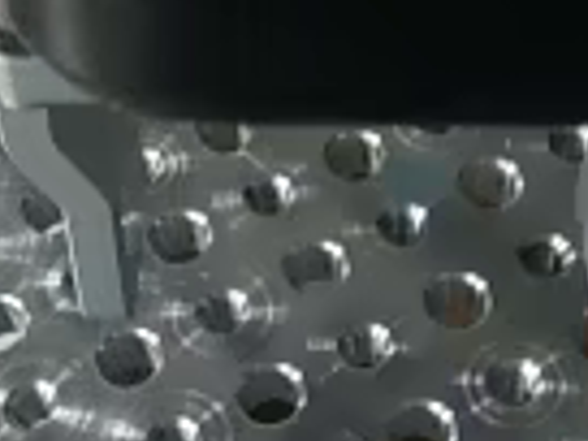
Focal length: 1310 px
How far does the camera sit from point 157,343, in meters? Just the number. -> 0.177
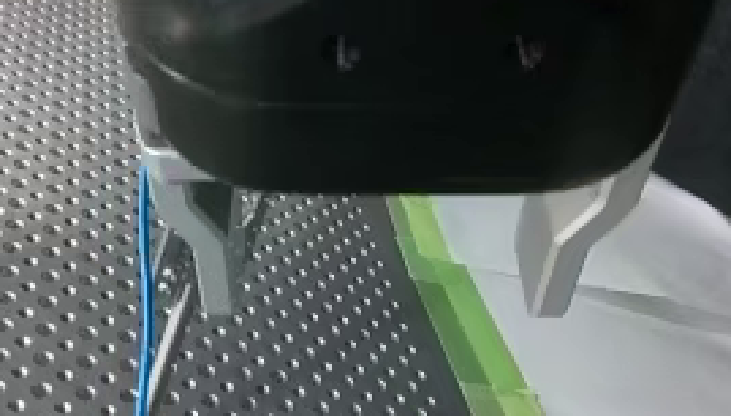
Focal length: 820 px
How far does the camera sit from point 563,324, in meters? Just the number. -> 0.583
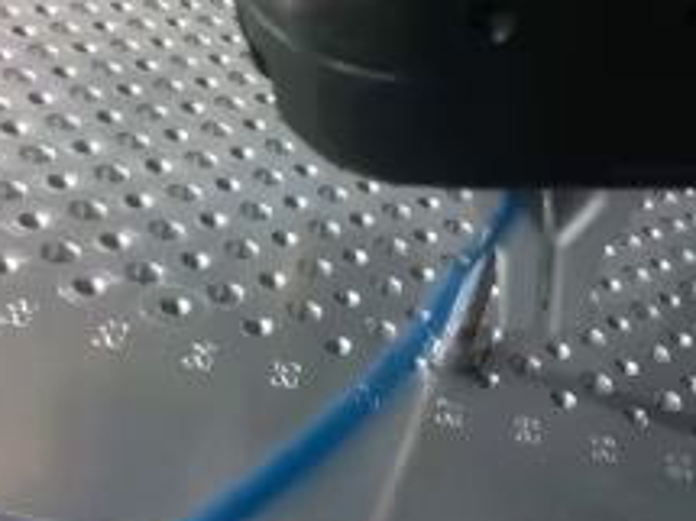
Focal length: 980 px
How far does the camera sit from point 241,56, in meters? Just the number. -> 0.365
